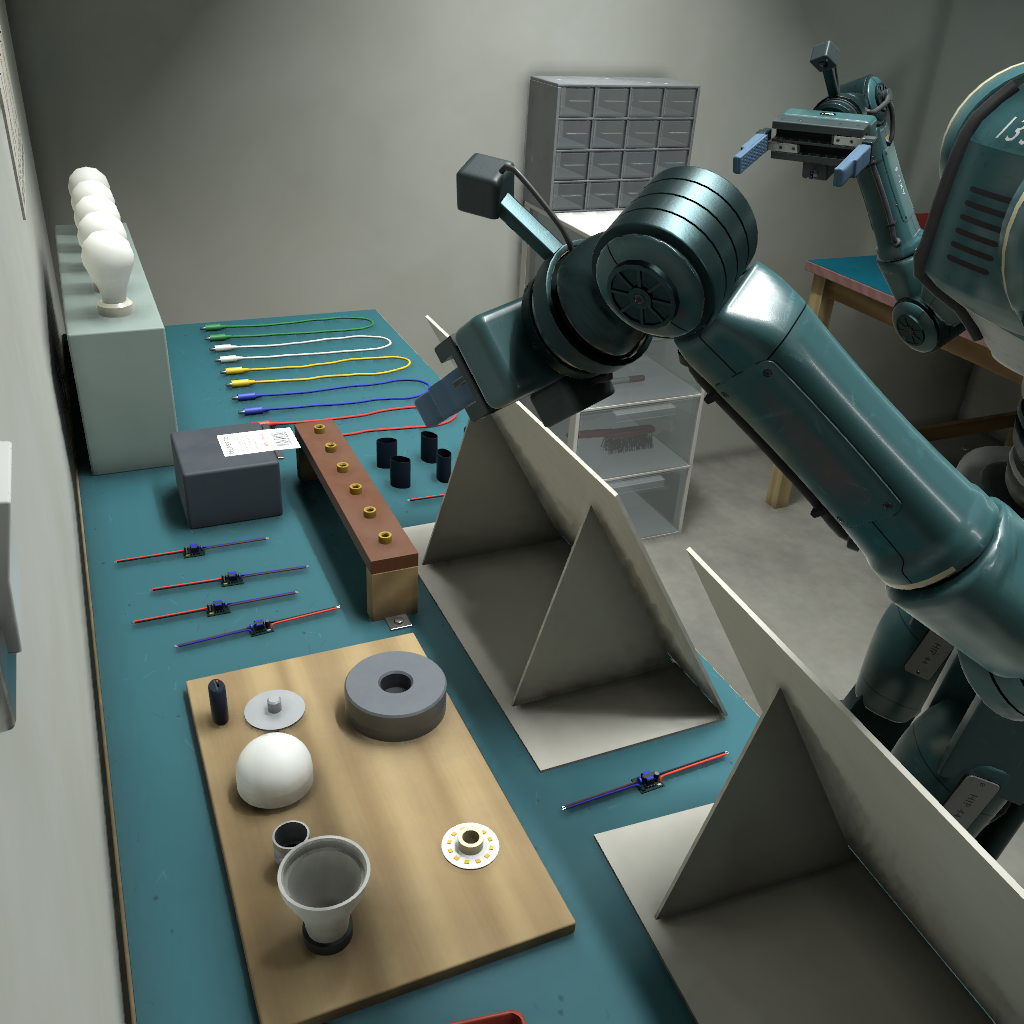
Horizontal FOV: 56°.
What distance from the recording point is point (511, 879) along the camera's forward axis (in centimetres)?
70.6

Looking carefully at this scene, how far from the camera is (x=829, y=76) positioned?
114.2cm

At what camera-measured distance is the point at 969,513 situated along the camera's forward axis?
45.7 centimetres

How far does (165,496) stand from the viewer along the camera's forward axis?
3.902 feet

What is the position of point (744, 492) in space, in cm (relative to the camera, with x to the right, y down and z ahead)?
(74.1, -6.2, 304.7)

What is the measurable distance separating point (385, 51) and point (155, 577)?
64.59 inches

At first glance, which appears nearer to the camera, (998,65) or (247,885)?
(247,885)

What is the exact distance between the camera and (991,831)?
1021 mm

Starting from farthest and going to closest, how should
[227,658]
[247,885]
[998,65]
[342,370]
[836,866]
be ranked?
[998,65] → [342,370] → [227,658] → [836,866] → [247,885]

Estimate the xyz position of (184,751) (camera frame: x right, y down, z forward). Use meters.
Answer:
(-0.280, 0.205, 0.816)

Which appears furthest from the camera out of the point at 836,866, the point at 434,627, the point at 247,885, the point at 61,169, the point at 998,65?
the point at 998,65

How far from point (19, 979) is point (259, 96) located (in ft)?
7.204

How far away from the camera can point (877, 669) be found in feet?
4.031

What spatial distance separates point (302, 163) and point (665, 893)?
1.997 meters

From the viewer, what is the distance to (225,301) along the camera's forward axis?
233.9cm

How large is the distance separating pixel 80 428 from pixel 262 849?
32.94 inches

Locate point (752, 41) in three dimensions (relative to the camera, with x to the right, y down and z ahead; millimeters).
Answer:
(649, -1269, 2577)

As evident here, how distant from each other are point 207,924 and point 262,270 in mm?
1927

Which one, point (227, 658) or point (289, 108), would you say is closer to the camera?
point (227, 658)

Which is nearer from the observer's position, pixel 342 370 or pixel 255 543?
pixel 255 543

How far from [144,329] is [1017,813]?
1124 mm

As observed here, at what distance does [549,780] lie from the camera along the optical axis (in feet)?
2.659

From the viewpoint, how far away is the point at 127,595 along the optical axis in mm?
1005
